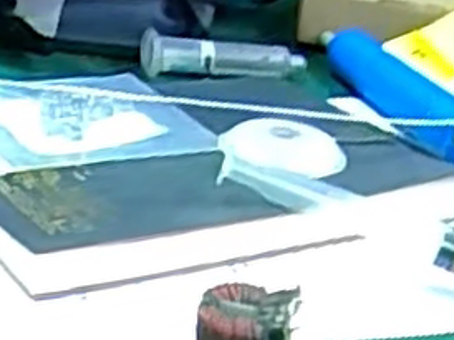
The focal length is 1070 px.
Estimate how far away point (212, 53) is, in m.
0.57
